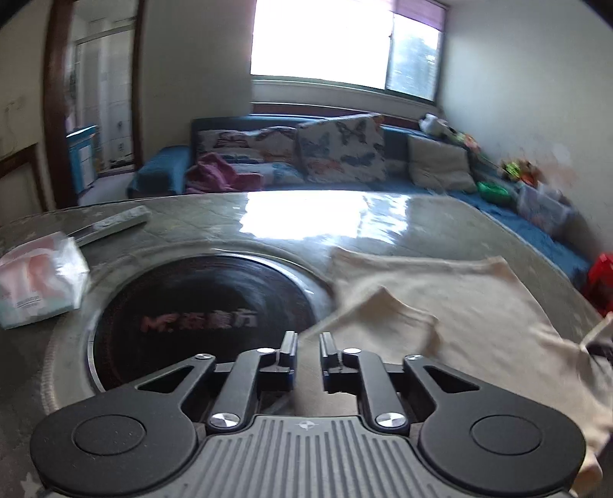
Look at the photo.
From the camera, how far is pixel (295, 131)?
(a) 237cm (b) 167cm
b
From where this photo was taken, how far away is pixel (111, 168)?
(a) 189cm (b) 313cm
b
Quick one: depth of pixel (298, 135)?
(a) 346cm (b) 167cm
b
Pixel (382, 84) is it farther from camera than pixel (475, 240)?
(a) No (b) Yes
b
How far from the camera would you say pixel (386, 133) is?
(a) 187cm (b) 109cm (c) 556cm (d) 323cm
a
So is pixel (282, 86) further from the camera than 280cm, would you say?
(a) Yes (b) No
b
